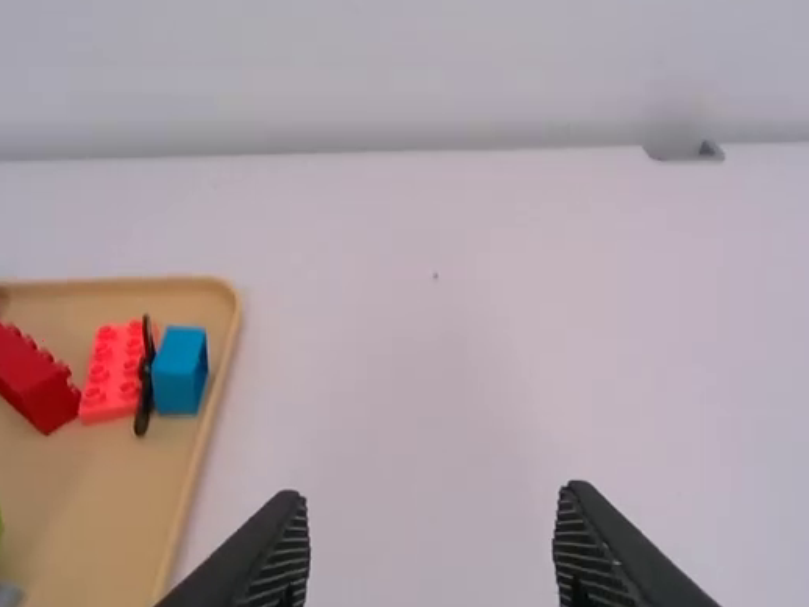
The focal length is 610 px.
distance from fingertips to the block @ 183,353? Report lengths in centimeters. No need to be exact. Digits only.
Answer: 23
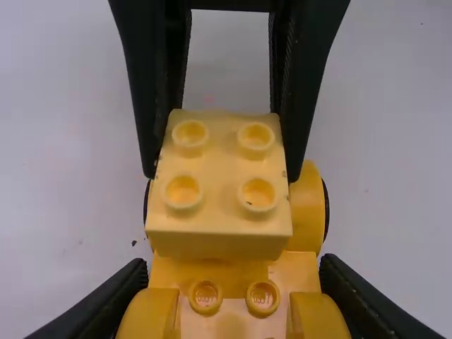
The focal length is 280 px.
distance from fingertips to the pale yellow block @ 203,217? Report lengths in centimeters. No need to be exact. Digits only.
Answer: 4
